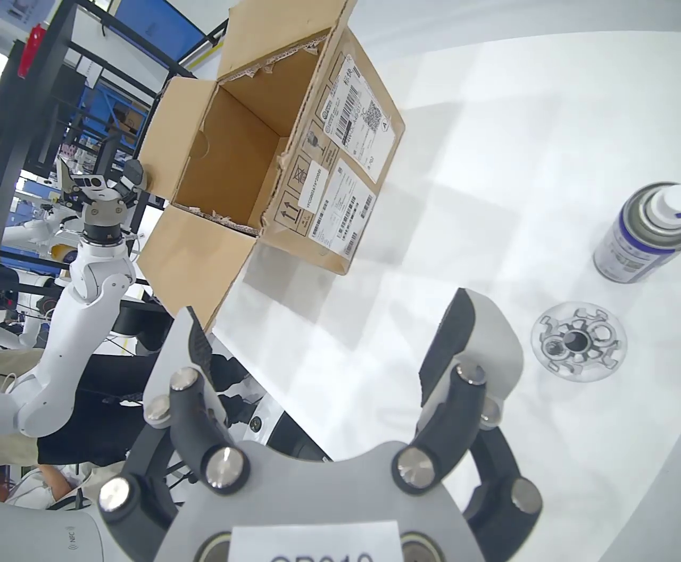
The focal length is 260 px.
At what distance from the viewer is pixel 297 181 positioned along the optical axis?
26.9 cm

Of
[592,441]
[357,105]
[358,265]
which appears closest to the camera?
[592,441]

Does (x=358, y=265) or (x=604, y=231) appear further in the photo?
(x=358, y=265)

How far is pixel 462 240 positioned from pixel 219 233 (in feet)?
0.938

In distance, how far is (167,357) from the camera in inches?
3.62

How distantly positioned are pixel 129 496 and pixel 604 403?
1.018ft

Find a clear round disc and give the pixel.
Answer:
[578,341]

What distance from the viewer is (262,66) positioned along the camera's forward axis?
341 mm

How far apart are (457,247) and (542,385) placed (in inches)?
6.17

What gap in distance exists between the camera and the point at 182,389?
0.256ft

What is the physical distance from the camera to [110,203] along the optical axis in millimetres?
437

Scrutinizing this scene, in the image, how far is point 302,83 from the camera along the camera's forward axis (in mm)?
339

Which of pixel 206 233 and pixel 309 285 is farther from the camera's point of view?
pixel 309 285

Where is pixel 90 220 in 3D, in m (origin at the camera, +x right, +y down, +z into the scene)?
(-0.419, -0.111, 0.426)

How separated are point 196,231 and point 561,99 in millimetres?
460

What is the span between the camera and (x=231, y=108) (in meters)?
0.464

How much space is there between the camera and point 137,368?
88.9cm

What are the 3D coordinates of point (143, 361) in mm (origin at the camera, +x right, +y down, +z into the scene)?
(-688, 282, 924)

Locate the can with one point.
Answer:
(637,237)
